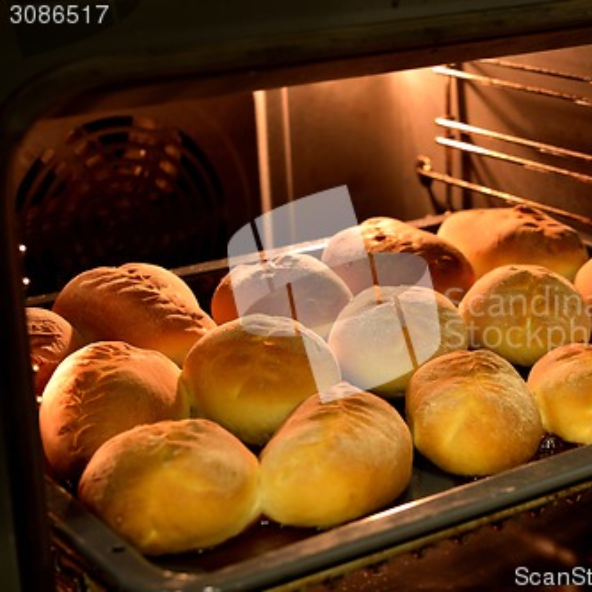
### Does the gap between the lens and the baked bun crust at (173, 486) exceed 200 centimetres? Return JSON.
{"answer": false}

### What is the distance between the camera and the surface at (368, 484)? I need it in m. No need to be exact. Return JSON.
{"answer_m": 1.08}

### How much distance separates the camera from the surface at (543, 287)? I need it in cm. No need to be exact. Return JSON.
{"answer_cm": 128}

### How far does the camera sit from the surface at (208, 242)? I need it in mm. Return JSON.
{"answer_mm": 1415}

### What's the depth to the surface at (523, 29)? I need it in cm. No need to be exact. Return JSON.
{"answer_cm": 106}

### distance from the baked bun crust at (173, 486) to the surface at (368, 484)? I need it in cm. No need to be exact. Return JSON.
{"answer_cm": 10}

